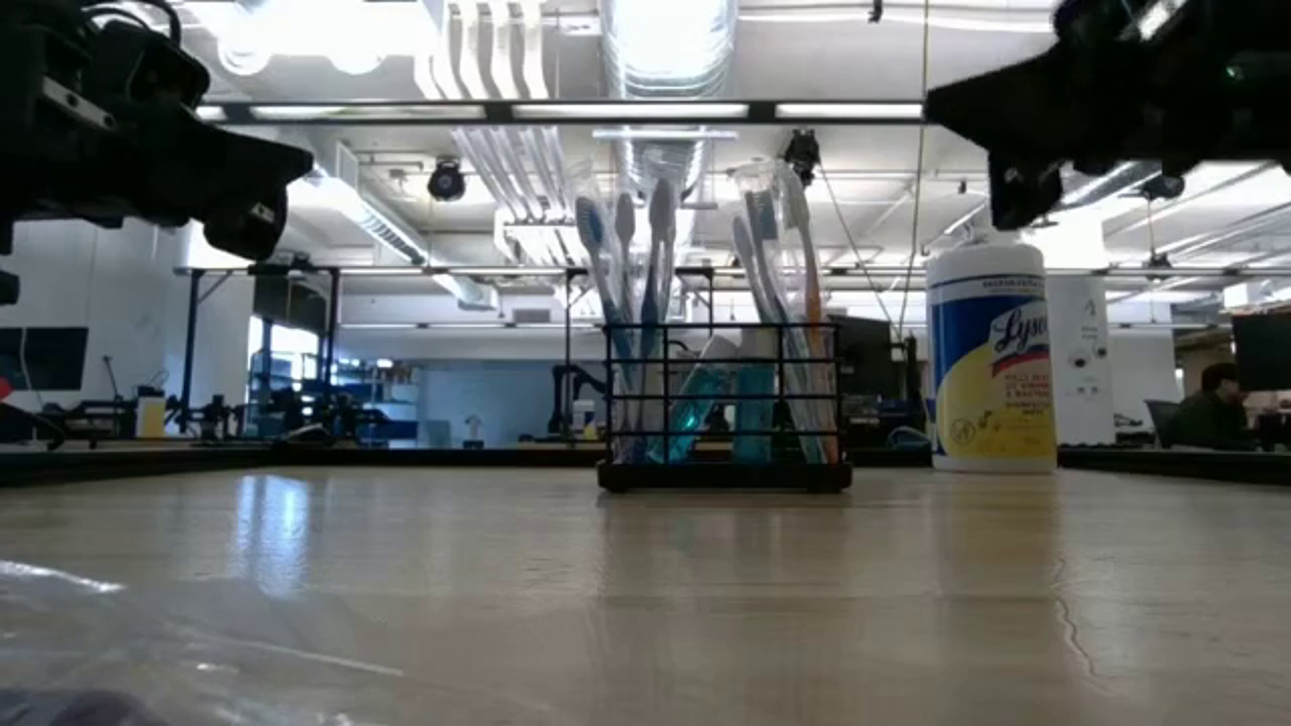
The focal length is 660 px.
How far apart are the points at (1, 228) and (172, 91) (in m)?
0.138
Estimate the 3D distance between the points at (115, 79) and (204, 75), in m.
0.054
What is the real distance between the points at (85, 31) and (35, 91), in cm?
15.9
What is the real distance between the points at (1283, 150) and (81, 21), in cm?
69.0
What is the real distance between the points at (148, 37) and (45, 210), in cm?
12.1
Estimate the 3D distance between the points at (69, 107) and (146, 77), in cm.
7.7
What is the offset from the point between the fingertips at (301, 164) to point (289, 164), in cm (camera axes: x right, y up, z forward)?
-0.4, -0.2, -0.6
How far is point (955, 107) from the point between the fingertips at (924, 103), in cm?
1.7
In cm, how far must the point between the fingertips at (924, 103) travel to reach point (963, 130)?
2.5
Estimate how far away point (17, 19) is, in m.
0.390
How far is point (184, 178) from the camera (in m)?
0.370
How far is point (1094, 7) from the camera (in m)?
0.357
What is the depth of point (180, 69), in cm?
40.8
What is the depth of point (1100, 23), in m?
0.356
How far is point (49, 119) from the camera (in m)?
0.328
